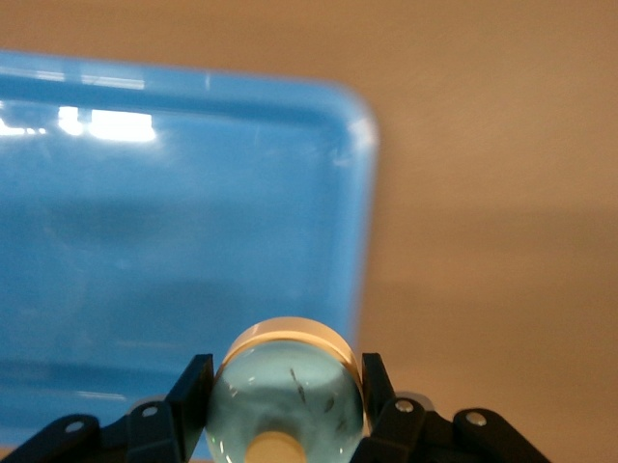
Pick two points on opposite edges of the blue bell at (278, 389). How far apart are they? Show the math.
Real size ~ 5.4 cm
Opposite edges: (212, 389), (362, 389)
Apparent size = 362 - 212 = 150 px
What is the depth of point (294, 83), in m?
0.222
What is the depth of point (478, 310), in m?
0.284
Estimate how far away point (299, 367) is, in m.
0.128
